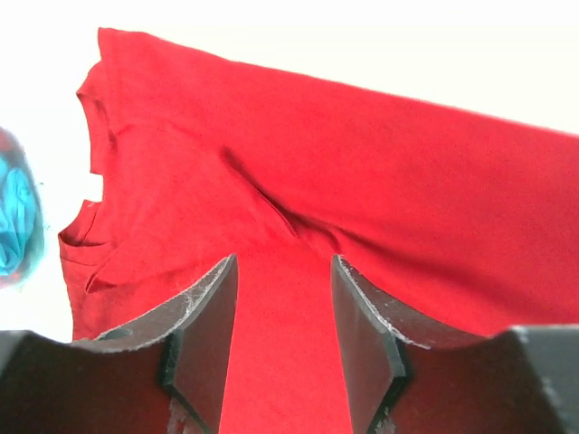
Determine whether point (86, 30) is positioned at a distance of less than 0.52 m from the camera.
Yes
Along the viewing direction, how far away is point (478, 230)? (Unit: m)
0.200 m
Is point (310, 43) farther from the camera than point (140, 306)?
No
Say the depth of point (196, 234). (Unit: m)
0.291 m
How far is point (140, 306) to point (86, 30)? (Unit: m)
0.272 m
